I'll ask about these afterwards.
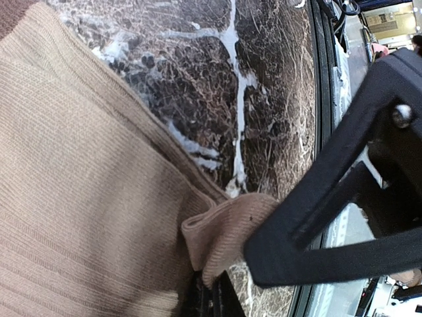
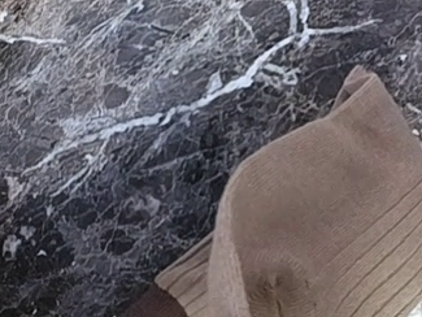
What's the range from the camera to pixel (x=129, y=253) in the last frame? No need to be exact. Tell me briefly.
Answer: Somewhere near 0.24 m.
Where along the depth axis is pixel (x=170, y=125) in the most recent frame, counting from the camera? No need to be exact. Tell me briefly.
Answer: It's 0.25 m away.
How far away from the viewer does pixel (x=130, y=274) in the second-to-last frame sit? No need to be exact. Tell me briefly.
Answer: Approximately 0.07 m.
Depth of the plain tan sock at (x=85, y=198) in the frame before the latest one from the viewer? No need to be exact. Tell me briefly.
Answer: That's 0.06 m.
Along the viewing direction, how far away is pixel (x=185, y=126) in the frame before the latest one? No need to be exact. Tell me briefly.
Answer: 0.10 m.
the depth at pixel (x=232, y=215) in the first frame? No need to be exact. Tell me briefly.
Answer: It's about 0.08 m away.
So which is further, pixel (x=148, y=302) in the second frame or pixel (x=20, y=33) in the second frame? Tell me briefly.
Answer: It would be pixel (x=20, y=33) in the second frame.
